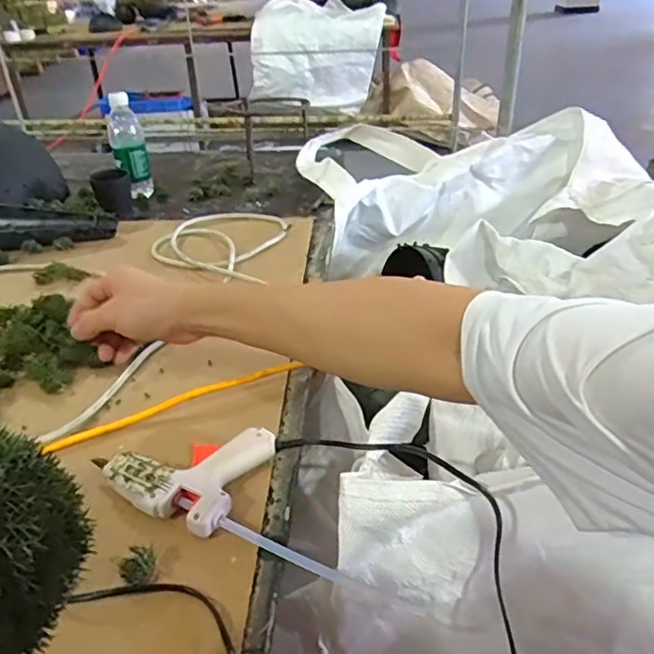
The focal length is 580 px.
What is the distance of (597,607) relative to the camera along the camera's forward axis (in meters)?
0.432

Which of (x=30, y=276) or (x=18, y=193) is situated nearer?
(x=30, y=276)

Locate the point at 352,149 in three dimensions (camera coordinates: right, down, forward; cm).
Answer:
(6.0, -41.0, 134.8)

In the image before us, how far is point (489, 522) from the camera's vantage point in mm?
426

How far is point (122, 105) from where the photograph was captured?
3.620ft

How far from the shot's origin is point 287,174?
1.253 metres

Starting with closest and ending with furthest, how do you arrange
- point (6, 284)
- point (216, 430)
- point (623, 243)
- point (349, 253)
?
point (216, 430), point (623, 243), point (6, 284), point (349, 253)

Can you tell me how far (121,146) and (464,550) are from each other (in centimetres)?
99.6

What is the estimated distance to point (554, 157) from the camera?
132.8 cm

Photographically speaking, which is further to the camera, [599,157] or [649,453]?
[599,157]

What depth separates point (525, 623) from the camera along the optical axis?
1.474 ft

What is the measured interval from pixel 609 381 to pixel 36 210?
972 millimetres

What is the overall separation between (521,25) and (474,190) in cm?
36.8

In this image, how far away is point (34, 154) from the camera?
3.770 ft

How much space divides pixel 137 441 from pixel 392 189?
0.803m

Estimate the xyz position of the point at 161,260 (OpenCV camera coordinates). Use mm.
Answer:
(-253, -103, 894)

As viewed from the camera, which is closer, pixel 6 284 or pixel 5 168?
pixel 6 284

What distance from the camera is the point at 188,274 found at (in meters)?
0.854

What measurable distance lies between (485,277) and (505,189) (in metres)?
0.465

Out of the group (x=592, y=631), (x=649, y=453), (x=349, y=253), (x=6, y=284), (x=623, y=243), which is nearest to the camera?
(x=649, y=453)

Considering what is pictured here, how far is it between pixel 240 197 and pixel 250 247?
9.20 inches

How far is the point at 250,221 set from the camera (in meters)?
1.004

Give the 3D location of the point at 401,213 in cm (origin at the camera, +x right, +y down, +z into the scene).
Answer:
(15.5, -23.7, 121.9)
